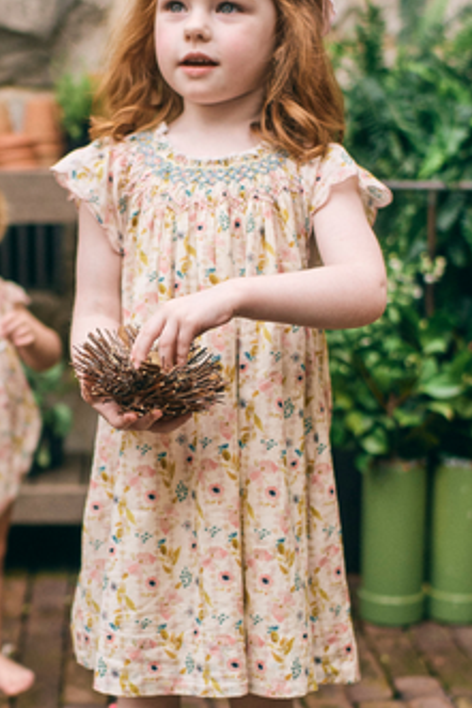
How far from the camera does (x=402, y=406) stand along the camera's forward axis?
3.34m

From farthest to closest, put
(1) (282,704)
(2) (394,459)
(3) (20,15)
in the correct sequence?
(3) (20,15) → (2) (394,459) → (1) (282,704)

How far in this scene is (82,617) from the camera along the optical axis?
1.95m

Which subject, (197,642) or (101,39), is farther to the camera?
(101,39)

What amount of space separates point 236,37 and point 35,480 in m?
2.26

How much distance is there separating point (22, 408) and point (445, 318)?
1.23 metres

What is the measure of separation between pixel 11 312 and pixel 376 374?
1.06 metres

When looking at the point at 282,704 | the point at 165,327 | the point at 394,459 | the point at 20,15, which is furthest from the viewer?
the point at 20,15

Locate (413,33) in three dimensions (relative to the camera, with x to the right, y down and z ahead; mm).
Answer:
(577, -1046, 3834)

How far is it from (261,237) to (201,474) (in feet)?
1.27

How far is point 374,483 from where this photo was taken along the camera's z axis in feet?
11.0

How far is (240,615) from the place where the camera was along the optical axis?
5.94 feet

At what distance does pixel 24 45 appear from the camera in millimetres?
4094

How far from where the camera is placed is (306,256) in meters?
1.89

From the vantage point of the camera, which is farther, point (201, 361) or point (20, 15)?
point (20, 15)

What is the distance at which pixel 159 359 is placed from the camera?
178 cm

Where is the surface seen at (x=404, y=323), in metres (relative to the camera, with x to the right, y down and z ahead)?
(0.49, -0.09, 3.34)

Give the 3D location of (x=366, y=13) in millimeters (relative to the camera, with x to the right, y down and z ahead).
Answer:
(416, -1090, 3765)

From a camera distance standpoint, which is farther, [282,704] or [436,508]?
[436,508]

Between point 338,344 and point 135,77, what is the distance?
1.45 metres

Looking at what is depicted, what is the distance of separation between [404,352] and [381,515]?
0.49 metres

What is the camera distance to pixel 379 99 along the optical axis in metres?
3.46

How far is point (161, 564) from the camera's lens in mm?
1839
